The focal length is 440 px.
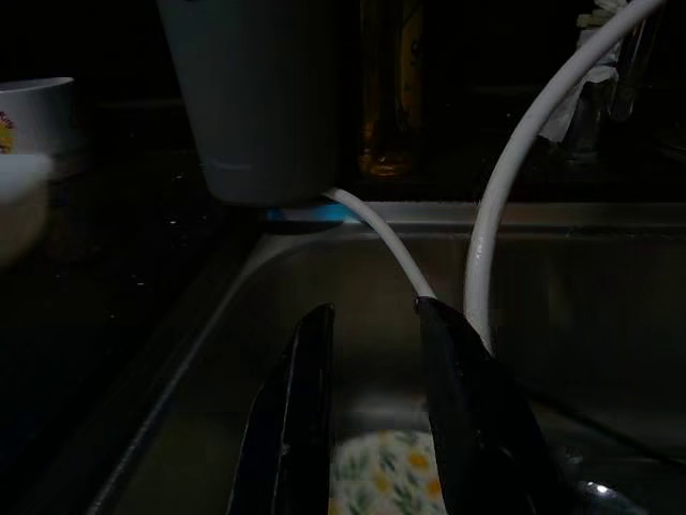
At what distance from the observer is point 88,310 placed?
0.212 metres

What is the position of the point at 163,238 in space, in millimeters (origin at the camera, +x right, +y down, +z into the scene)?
(-116, -6, 277)

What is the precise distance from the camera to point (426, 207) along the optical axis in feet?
1.082

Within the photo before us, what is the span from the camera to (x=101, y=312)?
210 millimetres

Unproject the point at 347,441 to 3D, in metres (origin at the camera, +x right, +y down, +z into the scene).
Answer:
(0.004, 0.165, 0.367)

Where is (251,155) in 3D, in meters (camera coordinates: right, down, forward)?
(-0.062, -0.063, 0.294)

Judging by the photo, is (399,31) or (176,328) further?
(399,31)

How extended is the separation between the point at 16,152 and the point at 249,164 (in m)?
0.238

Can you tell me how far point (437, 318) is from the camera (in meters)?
0.098

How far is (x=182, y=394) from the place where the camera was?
0.215 metres

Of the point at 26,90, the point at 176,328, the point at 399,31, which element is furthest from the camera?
the point at 26,90

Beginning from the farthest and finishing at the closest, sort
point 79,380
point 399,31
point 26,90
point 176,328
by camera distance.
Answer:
point 26,90
point 399,31
point 176,328
point 79,380

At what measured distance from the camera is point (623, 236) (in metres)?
0.300

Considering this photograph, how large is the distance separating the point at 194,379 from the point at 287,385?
17.0 cm

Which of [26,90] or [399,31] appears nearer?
[399,31]

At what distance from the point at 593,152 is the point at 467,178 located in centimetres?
10.3

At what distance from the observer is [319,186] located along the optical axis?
0.323 metres

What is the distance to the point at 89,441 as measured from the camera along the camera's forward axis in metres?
0.164

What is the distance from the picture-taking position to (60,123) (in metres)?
0.390

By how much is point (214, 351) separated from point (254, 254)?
3.35 inches

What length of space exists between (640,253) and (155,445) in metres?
0.323

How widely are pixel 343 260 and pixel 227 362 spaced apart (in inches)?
4.48

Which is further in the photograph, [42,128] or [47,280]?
[42,128]
